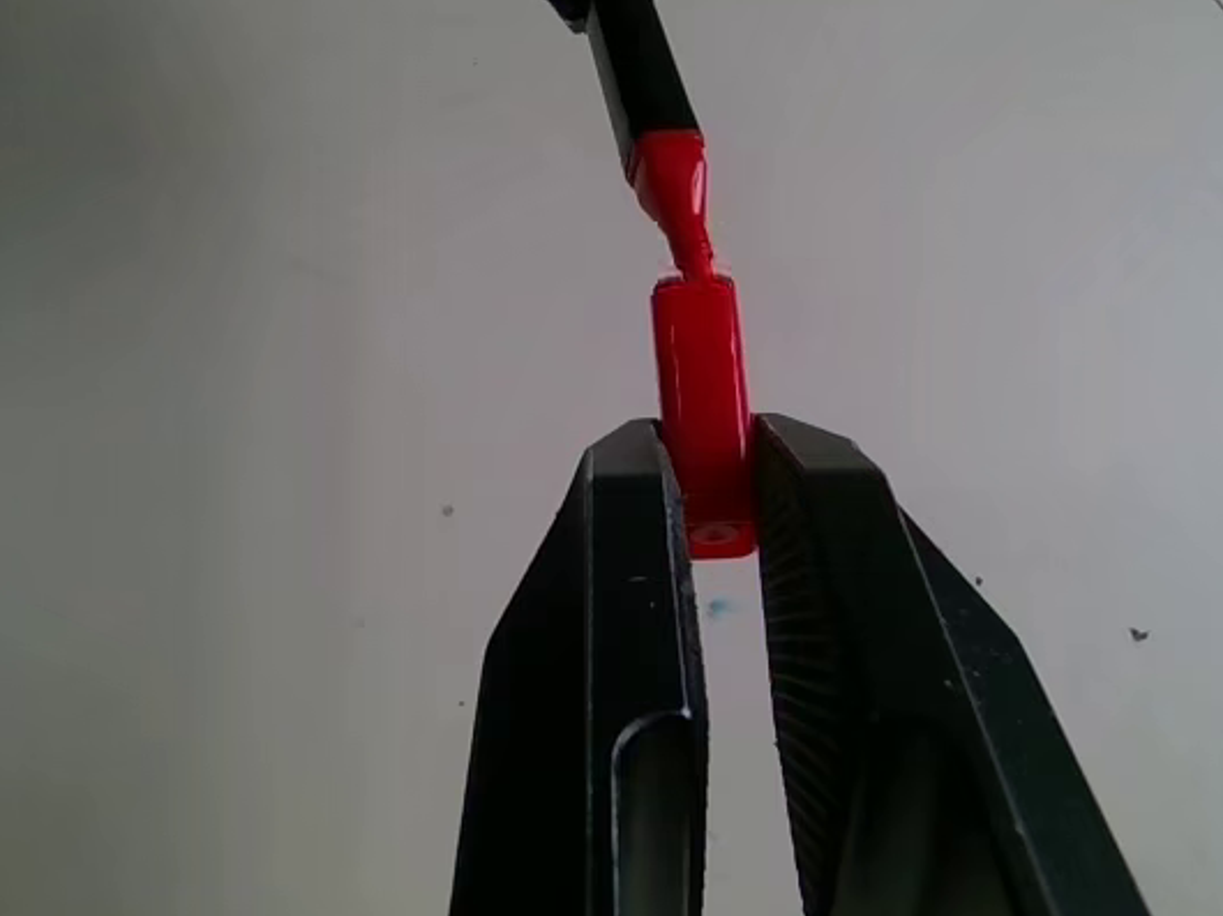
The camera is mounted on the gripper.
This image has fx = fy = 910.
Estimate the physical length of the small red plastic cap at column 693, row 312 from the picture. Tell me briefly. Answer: Best guess, 3.1 cm.
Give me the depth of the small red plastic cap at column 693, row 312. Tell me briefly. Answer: Close to 10.2 cm.
